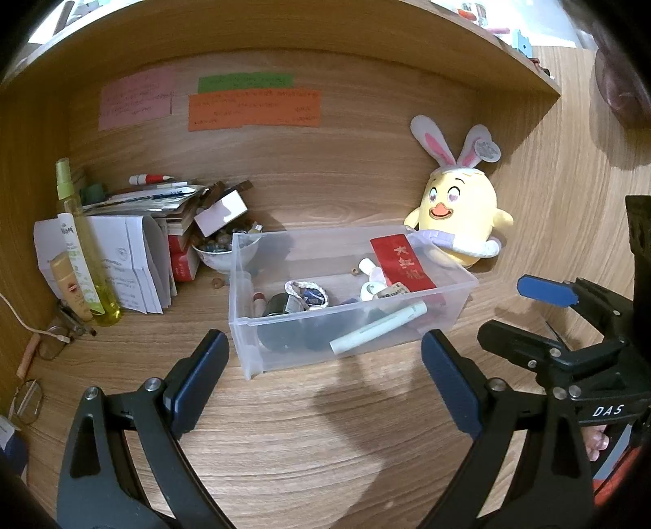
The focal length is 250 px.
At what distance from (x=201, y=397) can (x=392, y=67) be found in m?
0.486

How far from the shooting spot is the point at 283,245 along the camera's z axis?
0.326 meters

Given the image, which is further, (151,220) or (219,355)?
(151,220)

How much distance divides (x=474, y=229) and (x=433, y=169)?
0.562 ft

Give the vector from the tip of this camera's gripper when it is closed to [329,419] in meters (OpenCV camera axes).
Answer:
(0.004, 0.097, 0.051)

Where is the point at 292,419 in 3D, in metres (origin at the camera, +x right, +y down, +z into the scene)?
(-0.028, 0.132, 0.180)

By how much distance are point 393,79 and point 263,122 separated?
9.23 inches

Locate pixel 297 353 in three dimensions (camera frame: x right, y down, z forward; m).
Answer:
(-0.025, 0.082, 0.214)

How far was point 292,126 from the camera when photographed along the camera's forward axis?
0.349 m

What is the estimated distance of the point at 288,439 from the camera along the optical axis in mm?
163

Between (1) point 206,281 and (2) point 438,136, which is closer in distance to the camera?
(1) point 206,281

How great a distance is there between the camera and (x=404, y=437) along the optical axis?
0.165m

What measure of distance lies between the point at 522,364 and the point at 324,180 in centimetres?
38.5

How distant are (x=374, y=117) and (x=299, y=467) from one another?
0.474 m

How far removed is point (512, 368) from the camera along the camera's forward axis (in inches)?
8.54

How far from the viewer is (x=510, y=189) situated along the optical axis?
0.342 m

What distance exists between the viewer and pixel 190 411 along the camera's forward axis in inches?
2.55

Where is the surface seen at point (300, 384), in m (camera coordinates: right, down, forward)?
(-0.024, 0.113, 0.213)

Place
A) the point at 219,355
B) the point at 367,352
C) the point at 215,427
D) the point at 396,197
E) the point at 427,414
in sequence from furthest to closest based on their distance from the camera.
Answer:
the point at 396,197, the point at 367,352, the point at 427,414, the point at 215,427, the point at 219,355

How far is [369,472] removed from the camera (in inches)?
5.44

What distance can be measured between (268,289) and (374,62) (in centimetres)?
40.5

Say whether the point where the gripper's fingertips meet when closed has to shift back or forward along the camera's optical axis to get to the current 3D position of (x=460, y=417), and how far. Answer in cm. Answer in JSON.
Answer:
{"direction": "back", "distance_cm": 6.5}

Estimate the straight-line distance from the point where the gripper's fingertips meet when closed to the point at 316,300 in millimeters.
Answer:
158

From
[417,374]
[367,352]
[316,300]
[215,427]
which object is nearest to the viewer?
[215,427]

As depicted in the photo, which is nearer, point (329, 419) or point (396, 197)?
point (329, 419)

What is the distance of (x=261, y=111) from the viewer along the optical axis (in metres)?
0.324

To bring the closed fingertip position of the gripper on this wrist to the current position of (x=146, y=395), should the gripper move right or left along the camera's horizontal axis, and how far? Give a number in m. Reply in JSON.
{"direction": "left", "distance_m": 0.058}
